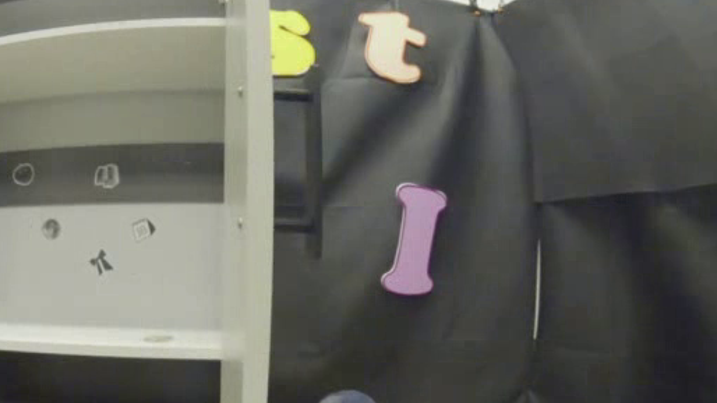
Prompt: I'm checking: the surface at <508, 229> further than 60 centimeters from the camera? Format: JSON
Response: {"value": true}

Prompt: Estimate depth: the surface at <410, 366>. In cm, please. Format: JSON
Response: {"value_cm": 107.3}

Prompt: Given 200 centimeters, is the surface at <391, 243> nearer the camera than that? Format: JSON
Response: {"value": true}

